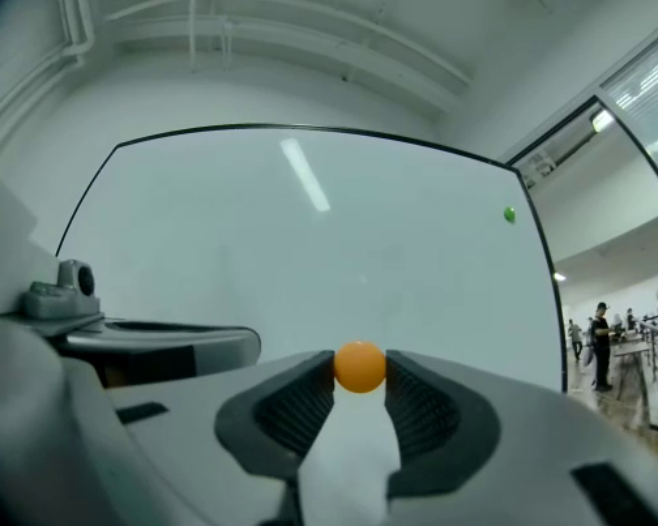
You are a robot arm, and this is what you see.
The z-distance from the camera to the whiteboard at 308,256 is 0.270 m.
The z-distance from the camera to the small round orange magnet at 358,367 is 0.108 m.
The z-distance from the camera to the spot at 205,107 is 0.993 m.
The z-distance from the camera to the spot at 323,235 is 0.281 m.
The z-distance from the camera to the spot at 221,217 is 0.295 m.
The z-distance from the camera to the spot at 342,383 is 0.107 m.
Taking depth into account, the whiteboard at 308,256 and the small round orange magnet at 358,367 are 0.182 m apart.
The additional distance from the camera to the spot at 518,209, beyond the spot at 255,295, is 0.042 m.
